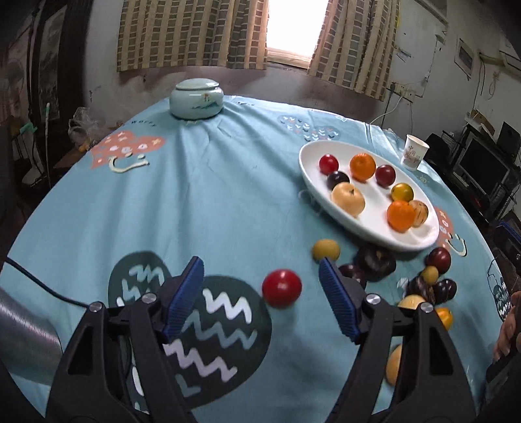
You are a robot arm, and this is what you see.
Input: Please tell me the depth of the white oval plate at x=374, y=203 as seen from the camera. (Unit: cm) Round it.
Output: The white oval plate at x=374, y=203 sits about 27 cm away.
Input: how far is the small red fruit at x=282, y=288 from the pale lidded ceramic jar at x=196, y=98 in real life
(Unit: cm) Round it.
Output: That's roughly 42 cm.
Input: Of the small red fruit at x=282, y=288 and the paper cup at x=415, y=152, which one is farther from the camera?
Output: The paper cup, it's more distant.
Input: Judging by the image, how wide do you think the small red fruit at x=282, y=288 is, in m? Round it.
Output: Maybe 0.03 m.
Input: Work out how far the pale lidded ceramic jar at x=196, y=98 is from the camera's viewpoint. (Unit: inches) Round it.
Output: Maybe 15 in.
